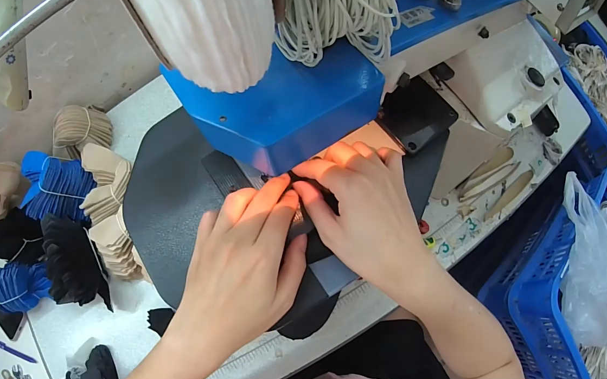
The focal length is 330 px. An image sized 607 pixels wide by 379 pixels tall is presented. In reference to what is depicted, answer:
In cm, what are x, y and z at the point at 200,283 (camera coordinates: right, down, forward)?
(-7.2, 6.6, 22.0)

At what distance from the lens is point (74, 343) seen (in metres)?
0.396

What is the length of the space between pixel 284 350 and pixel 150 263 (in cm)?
23.1

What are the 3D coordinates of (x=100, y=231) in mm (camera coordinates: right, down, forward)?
(-256, 49, 364)

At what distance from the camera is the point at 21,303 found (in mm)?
359

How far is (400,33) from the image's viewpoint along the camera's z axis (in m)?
0.201

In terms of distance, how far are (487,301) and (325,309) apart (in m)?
0.494

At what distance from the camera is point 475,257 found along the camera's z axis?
824 millimetres

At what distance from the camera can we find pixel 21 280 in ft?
1.198

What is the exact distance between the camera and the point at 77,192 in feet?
1.398

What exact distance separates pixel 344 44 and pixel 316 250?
6.13 inches

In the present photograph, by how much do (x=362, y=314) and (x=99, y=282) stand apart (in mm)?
364

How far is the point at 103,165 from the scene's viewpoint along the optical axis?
0.417 meters

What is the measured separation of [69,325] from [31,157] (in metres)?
0.286

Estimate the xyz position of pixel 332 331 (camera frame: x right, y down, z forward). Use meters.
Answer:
(0.044, 0.182, 0.409)

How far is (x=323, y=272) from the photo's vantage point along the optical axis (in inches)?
10.22

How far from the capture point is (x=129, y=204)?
0.918ft

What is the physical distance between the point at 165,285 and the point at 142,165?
0.119 m
